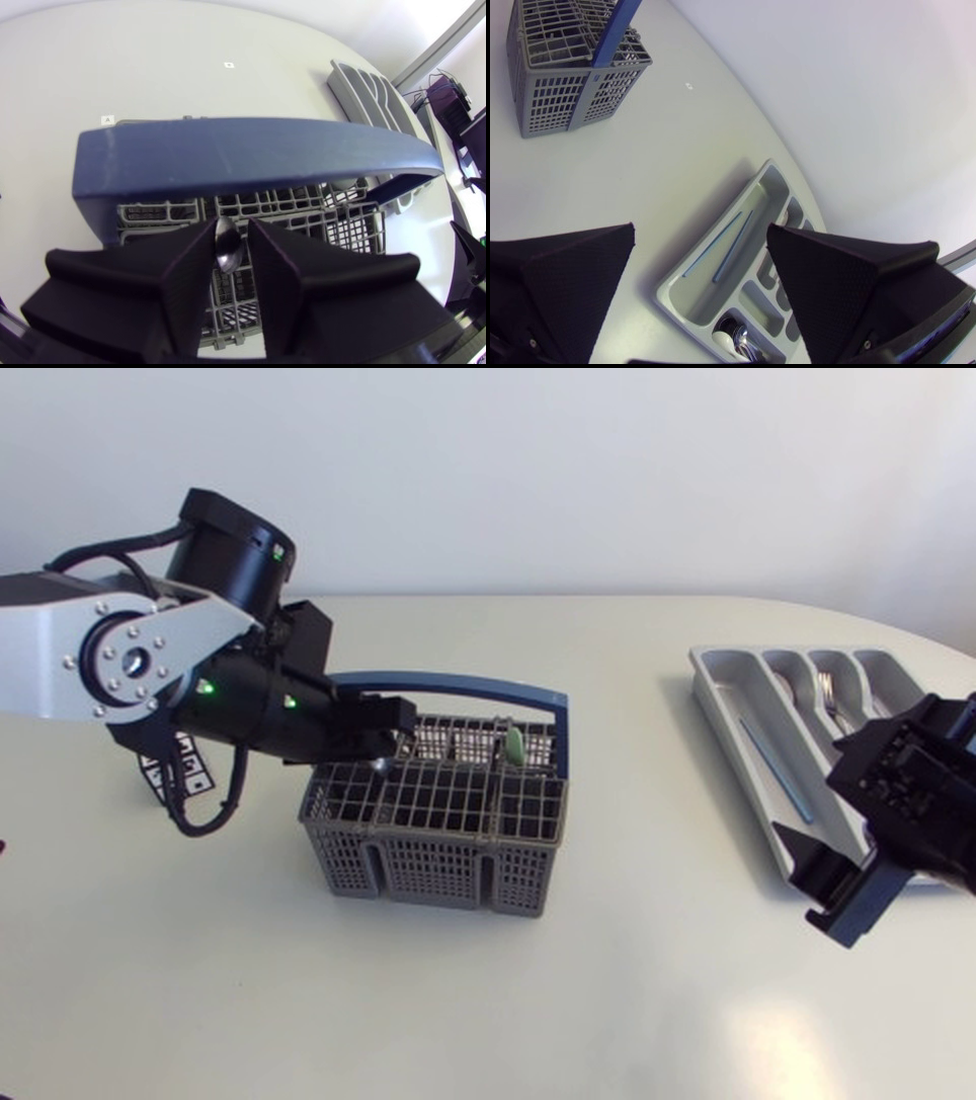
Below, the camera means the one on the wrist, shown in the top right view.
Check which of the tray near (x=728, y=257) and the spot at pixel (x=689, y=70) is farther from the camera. spot at pixel (x=689, y=70)
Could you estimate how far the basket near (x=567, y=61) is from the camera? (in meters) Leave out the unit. 0.145
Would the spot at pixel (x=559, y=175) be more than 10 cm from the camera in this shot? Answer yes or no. Yes.
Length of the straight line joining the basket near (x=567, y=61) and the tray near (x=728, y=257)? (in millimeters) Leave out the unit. 341
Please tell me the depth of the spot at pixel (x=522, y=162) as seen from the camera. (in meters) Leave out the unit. 0.179
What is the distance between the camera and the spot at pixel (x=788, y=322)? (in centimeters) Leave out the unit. 38.8
